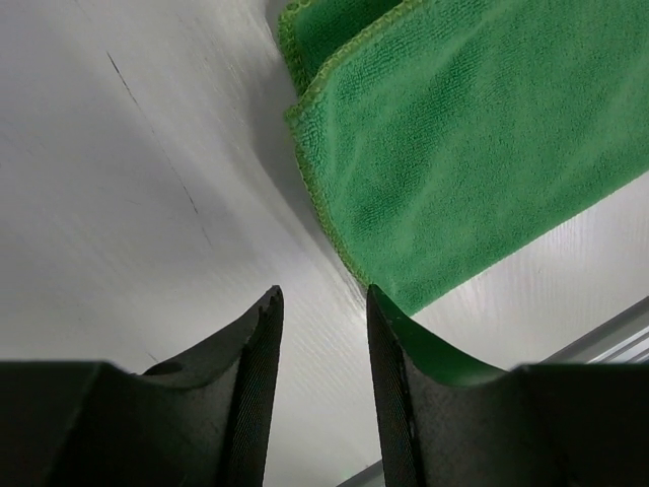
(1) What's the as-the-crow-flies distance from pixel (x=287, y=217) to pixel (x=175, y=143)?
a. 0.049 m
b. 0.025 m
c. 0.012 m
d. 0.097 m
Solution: a.
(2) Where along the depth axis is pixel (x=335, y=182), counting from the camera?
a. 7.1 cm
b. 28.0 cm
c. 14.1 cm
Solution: c.
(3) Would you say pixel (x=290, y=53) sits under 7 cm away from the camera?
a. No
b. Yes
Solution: a.
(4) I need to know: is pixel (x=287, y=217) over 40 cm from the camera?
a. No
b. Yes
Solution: a.
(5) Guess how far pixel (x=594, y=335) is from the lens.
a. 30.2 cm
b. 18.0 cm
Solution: a.
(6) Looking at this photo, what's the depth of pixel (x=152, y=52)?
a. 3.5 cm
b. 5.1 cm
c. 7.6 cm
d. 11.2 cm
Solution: d.
